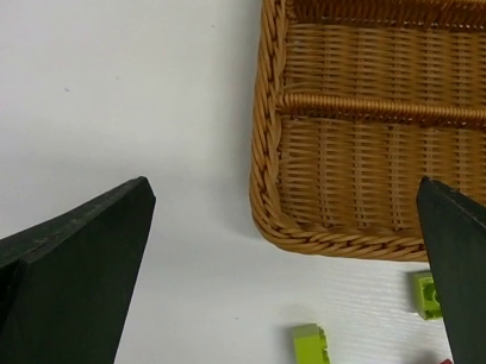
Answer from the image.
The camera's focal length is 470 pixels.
<question>If the camera swivels sideways, in which direction, right or left, is the brown wicker tray located at <473, 29> lost before it is ever centred?
1) left
2) right</question>
<answer>1</answer>
<question>After the wrist spins the camera 180 degrees about its viewing axis, where does the brown wicker tray located at <473, 29> appear, left or right?
1) right
2) left</question>
<answer>2</answer>
